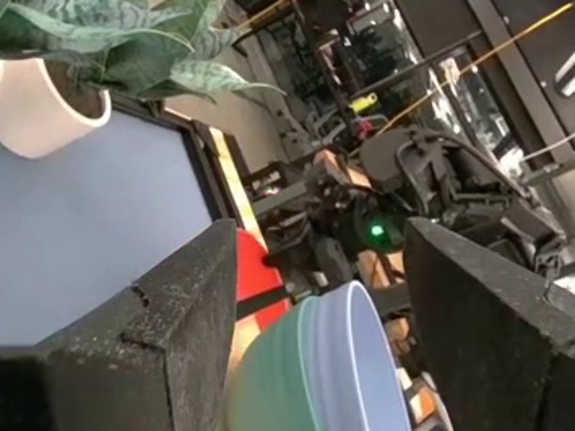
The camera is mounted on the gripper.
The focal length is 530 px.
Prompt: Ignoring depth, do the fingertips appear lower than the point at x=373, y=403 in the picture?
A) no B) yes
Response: A

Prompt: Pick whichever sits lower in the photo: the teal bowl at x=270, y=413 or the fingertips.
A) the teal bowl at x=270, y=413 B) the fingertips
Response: A

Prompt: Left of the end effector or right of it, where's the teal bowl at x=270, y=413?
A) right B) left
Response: B

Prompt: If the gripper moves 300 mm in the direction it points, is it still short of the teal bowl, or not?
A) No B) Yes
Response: A

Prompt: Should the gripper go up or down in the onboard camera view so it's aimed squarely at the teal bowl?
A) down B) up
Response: A

